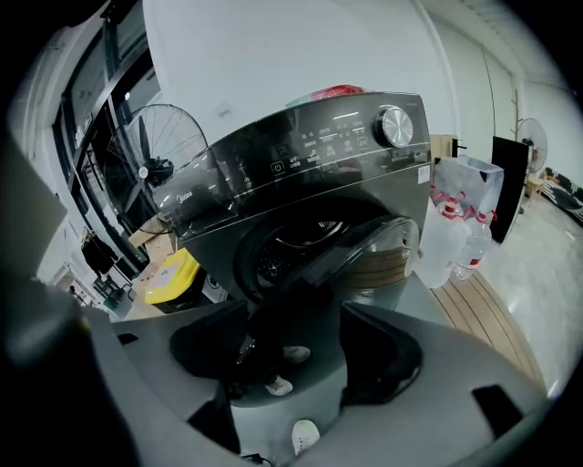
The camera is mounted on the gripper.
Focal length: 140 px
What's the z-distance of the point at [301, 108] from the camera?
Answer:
Maybe 14.7 cm.
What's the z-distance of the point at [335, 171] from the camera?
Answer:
Maybe 19.1 cm.
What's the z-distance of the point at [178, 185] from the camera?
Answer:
Maybe 20.4 cm.
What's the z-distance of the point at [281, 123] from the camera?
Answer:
Maybe 15.7 cm.
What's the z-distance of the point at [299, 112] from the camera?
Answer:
Maybe 15.0 cm.
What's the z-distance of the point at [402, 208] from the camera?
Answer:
Maybe 23.0 cm.
